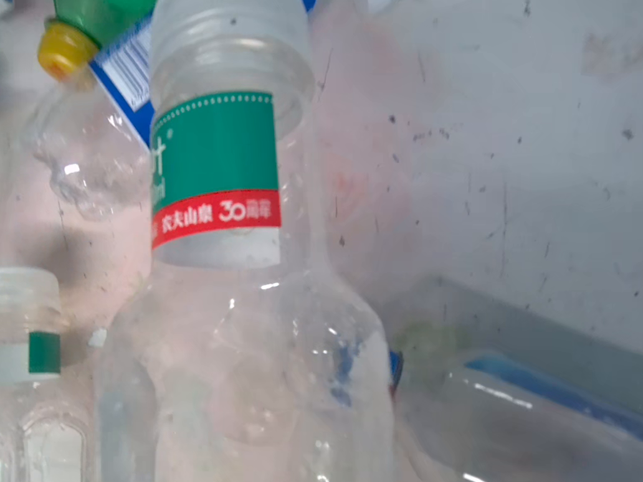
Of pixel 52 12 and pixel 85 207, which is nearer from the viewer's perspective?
pixel 85 207

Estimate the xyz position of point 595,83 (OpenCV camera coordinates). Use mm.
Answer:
(129, -69, 247)

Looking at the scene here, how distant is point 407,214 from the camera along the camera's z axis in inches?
8.99

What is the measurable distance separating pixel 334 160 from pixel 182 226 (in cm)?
16.2

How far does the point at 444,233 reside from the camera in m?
0.226

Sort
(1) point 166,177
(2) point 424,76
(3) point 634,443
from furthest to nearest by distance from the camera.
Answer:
(2) point 424,76 > (3) point 634,443 > (1) point 166,177

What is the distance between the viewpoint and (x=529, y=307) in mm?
217

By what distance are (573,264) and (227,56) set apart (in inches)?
7.69

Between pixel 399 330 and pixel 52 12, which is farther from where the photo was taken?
pixel 52 12

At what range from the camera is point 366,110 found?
0.797ft

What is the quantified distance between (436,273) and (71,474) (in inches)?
8.36

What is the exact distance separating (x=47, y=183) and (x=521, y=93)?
0.859 feet

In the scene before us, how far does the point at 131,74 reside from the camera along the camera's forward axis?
7.26 inches

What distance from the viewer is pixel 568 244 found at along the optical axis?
22.6 cm

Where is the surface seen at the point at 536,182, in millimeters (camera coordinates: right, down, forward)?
(100, -24, 233)

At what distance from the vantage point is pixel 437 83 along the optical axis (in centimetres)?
24.7

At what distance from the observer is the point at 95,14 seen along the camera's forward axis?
215mm

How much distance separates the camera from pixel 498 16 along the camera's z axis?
256mm

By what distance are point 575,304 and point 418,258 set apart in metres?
0.071

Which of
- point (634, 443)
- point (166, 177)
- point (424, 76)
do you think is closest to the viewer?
point (166, 177)

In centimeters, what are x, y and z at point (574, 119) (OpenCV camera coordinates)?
(11.9, -5.3, 24.2)

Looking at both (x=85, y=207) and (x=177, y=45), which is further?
(x=85, y=207)
